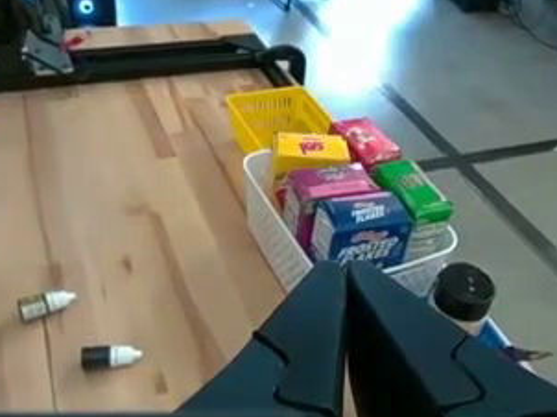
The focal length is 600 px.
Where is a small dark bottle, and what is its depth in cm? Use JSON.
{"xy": [463, 288], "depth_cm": 46.2}
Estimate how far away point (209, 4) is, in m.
3.193
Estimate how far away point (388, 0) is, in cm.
354.5
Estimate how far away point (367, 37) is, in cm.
310.0
